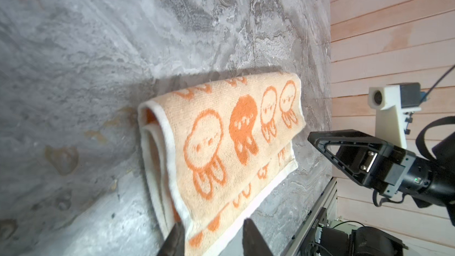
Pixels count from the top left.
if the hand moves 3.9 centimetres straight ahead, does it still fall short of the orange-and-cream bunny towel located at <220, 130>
yes
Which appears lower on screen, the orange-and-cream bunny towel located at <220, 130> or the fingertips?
the fingertips
